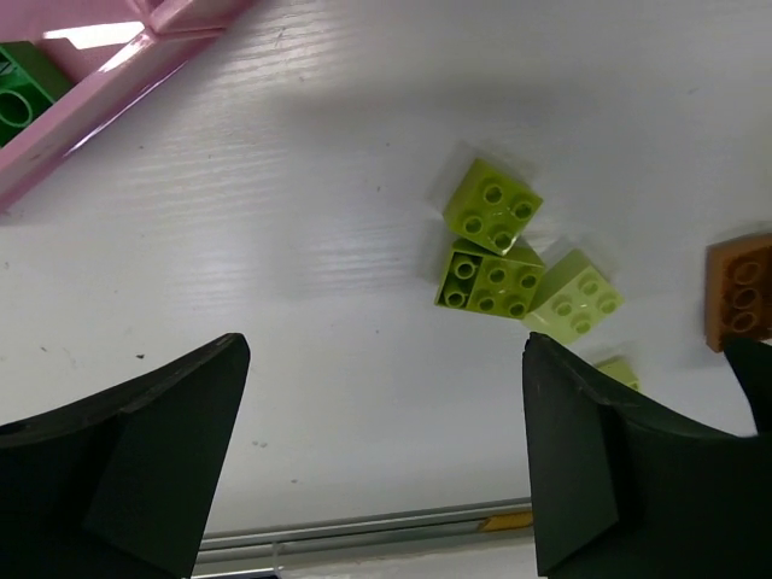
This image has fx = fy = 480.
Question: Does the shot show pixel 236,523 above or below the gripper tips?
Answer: Pixel 236,523 appears below the gripper tips in the shot.

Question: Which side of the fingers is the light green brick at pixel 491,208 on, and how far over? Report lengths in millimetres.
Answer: Roughly 52 mm right.

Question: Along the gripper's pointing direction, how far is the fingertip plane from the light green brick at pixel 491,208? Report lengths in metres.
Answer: I'd say 0.08 m.

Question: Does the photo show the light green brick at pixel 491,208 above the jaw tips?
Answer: Yes.

